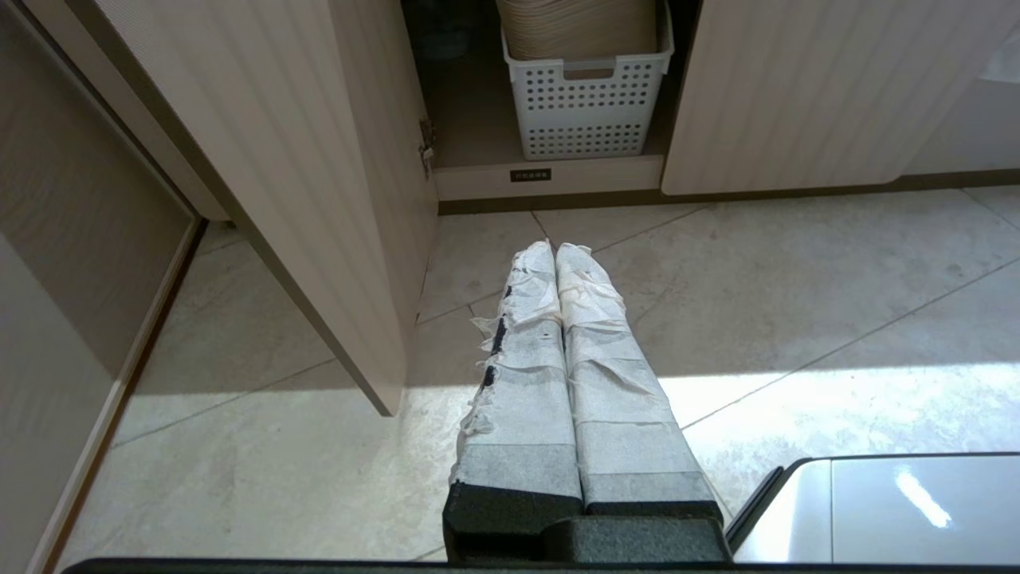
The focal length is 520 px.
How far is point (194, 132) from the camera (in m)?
0.322
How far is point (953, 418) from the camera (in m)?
0.697
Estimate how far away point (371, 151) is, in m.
0.613
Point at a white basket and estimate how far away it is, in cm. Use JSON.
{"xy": [582, 116], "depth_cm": 86.3}
